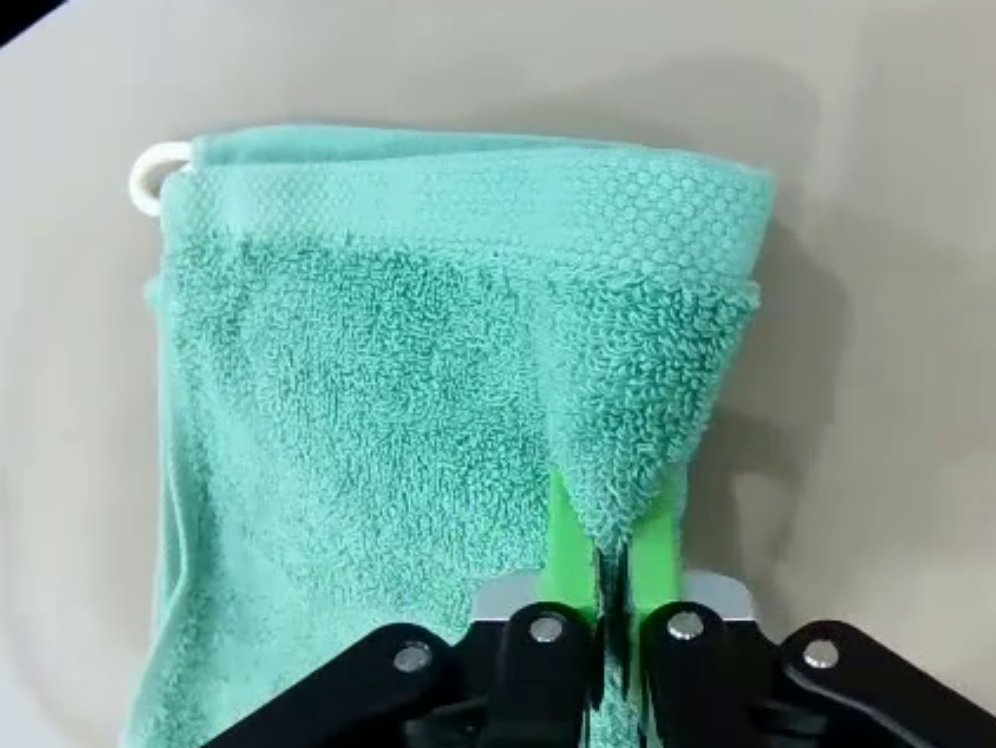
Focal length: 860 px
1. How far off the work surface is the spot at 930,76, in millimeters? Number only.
0
